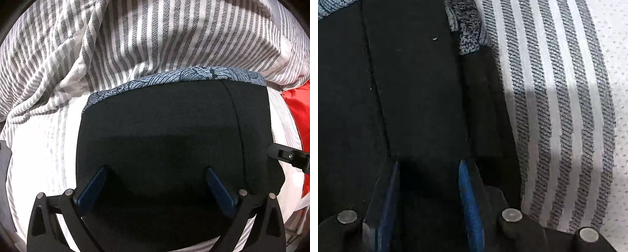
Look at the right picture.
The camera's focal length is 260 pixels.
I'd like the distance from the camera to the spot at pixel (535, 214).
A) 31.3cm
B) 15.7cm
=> B)
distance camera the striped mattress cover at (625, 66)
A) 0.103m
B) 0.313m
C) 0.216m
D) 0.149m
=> D)
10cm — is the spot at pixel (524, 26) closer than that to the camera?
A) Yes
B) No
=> B)
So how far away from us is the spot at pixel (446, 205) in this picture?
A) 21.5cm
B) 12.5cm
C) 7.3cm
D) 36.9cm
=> B)
